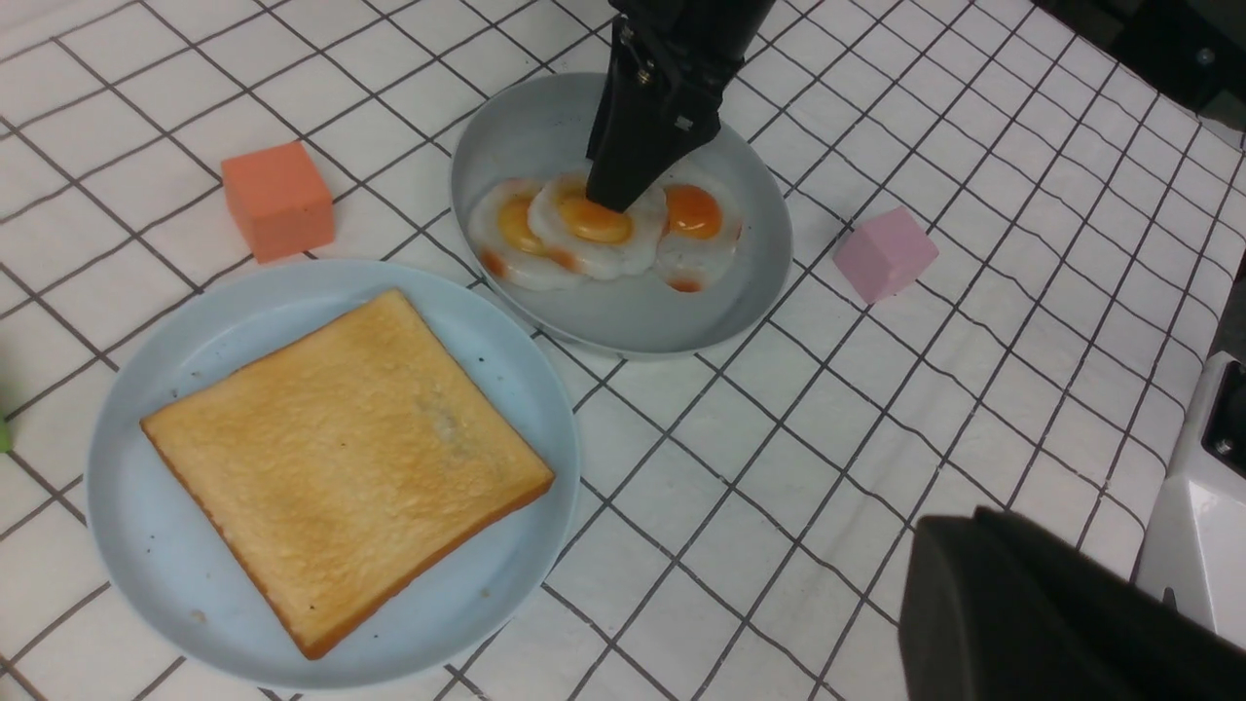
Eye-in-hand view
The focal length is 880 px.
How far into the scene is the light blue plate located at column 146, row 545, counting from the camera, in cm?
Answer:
33.7 centimetres.
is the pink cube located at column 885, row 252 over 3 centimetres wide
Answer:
Yes.
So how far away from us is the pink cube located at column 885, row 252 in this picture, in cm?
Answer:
48.4 centimetres.
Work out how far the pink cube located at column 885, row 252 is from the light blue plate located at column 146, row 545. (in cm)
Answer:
38.0 centimetres.
